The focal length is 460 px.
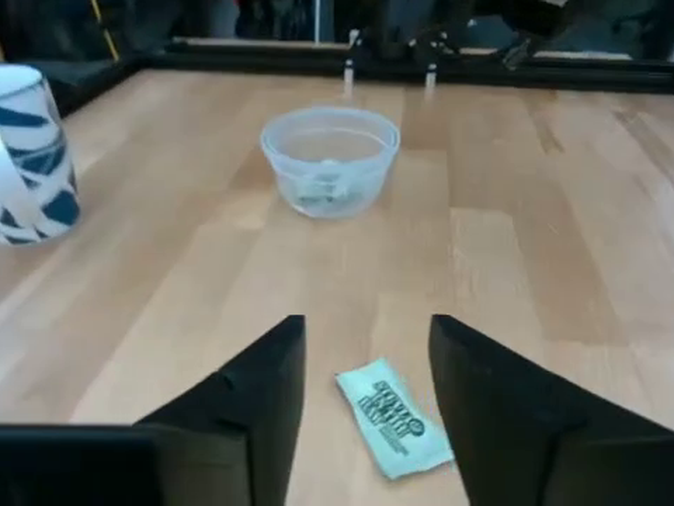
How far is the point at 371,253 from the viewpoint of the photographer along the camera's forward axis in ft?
1.053

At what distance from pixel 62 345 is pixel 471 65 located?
56.9 centimetres

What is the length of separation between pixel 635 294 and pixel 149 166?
0.401 metres

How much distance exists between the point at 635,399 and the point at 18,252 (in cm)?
39.4

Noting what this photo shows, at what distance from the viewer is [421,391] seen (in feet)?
0.760

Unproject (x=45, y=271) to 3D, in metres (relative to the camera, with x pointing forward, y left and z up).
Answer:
(0.298, 0.199, -0.013)

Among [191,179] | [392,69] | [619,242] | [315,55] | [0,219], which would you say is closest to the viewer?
[0,219]

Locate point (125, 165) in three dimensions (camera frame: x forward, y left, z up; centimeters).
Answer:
(42.0, 20.0, 8.3)

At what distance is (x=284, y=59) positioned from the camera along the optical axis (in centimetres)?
64.2

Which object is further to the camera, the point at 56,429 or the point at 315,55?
the point at 315,55

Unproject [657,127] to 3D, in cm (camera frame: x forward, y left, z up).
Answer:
(49.9, -34.2, 13.4)

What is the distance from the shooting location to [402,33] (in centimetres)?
58.2

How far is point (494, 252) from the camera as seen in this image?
32.4 cm

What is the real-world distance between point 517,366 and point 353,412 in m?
0.157

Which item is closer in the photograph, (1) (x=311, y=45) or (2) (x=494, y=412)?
(2) (x=494, y=412)

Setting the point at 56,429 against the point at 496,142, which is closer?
the point at 56,429

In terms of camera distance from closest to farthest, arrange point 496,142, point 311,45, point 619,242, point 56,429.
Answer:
1. point 56,429
2. point 619,242
3. point 496,142
4. point 311,45

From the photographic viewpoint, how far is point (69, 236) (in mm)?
330

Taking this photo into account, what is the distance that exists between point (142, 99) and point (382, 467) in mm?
532

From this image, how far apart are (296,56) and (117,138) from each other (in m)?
0.298

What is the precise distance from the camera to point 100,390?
226 mm

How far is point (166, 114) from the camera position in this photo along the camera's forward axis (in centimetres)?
52.3

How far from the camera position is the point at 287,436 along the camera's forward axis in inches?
3.17
